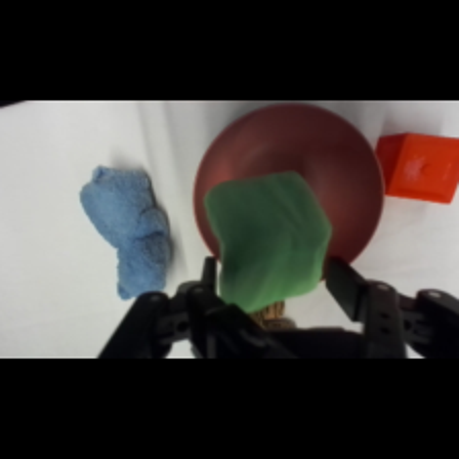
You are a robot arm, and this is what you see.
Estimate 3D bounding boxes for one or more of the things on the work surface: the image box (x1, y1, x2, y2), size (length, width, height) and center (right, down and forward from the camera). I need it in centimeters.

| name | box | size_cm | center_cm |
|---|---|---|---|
| blue cloth | [80, 166, 170, 299] | [14.2, 6.9, 7.1] | [-11.3, -0.2, 28.8] |

